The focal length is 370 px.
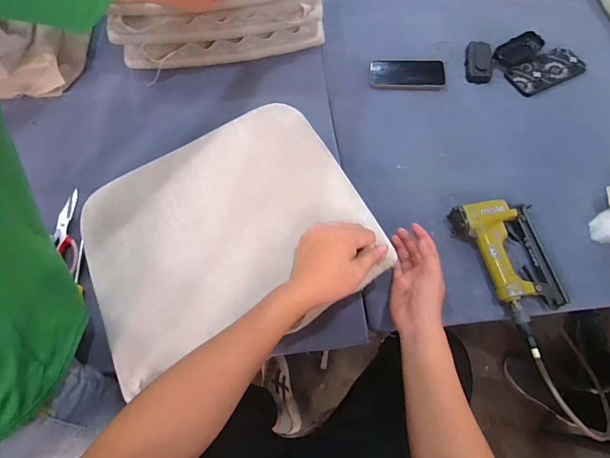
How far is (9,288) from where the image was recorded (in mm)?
394

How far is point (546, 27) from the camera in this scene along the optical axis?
2.826 feet

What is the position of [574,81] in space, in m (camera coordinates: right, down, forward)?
(0.591, -0.323, 0.809)

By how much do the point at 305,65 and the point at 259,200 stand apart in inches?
17.52

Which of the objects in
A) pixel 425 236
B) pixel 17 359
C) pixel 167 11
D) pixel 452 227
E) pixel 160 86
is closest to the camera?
pixel 17 359

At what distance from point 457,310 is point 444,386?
0.554 feet

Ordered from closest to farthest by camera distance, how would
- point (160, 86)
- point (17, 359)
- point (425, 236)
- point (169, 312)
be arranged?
point (17, 359), point (169, 312), point (425, 236), point (160, 86)

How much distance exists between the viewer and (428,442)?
0.442 m

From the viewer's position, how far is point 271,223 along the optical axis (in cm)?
56.7

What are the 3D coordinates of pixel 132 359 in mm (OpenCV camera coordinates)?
(-246, 187, 527)

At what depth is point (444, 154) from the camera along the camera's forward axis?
29.09 inches

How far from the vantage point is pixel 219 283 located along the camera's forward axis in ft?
1.788

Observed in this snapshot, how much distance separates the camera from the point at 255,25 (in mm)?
771

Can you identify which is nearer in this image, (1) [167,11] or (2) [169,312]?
(2) [169,312]

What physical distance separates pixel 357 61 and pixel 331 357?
97.1 centimetres

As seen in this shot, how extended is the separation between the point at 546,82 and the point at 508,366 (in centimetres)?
98.4

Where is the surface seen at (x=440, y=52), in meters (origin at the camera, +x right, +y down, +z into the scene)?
(0.309, -0.401, 0.839)

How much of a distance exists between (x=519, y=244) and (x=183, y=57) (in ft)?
2.591

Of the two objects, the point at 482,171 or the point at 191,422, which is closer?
the point at 191,422

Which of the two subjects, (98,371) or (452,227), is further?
(452,227)

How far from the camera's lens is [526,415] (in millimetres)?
1209

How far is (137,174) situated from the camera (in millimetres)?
658

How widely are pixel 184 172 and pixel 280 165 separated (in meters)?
0.171
